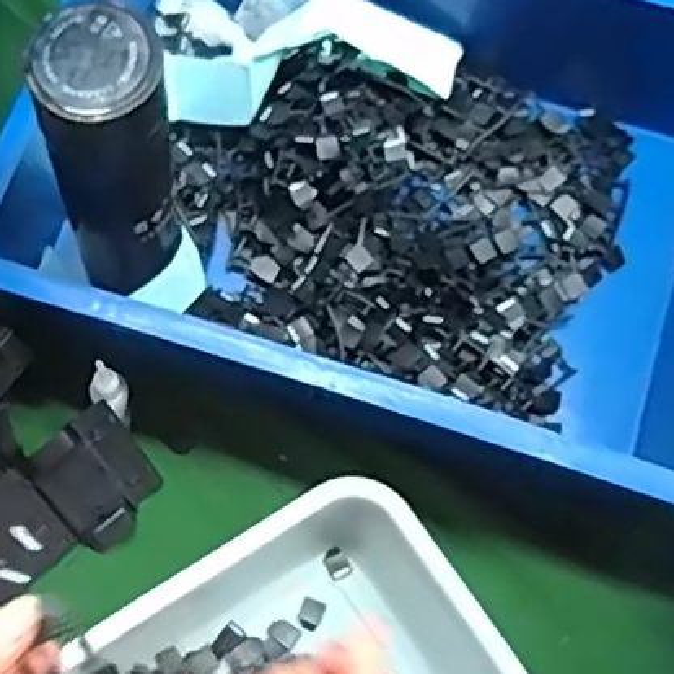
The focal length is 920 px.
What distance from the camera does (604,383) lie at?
636mm

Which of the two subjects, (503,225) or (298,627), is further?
(503,225)

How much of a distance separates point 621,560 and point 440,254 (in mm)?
228

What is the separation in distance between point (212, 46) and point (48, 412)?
0.964 feet

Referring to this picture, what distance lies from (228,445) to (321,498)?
90mm

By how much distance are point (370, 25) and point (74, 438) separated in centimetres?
33.5

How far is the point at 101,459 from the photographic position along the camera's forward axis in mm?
544

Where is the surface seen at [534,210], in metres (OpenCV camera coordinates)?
(0.129, -0.082, 0.665)

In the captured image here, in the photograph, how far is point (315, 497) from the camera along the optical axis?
1.729ft

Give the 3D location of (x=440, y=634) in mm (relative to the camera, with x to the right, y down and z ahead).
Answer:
(60, 175, 540)

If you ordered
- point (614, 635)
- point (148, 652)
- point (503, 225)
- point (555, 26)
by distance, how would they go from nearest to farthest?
point (148, 652)
point (614, 635)
point (503, 225)
point (555, 26)

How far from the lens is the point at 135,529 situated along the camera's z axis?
56.4 cm

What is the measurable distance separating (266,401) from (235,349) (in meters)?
0.10

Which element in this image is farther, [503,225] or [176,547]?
[503,225]

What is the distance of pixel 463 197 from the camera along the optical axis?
66.2 centimetres

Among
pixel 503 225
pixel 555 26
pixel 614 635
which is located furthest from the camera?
pixel 555 26

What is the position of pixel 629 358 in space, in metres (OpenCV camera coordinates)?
(0.187, 0.017, 0.646)

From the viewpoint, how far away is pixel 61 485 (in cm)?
53.5

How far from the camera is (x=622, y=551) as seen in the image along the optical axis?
617mm

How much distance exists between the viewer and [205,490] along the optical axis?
0.58 meters

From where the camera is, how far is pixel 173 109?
631 mm

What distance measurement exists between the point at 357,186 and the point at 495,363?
143 mm

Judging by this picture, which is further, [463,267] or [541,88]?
[541,88]
